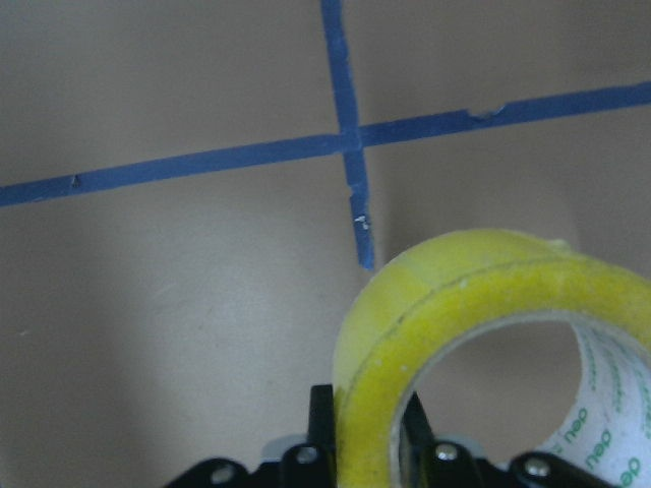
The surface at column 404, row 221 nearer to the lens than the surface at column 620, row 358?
no

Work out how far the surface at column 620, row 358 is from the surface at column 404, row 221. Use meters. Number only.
0.103

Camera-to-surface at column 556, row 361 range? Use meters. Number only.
0.233

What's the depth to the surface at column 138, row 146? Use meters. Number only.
0.224

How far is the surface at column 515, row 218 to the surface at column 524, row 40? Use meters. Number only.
0.078

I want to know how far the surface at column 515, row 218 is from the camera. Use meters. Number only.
0.220

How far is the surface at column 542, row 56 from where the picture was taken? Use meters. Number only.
0.205

